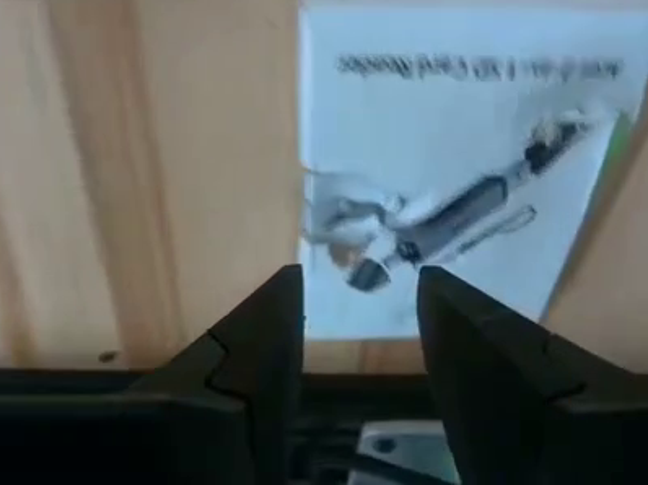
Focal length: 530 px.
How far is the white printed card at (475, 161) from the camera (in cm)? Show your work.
True size: about 8.3 cm
Edges: (302, 161), (606, 161)
Apparent size = 606 - 302 = 304 px
Depth = focal length * true size / apparent size = 530 * 8.3 / 304 = 14.5 cm
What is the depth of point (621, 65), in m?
0.13
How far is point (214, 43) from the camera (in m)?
0.13
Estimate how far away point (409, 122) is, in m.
0.13
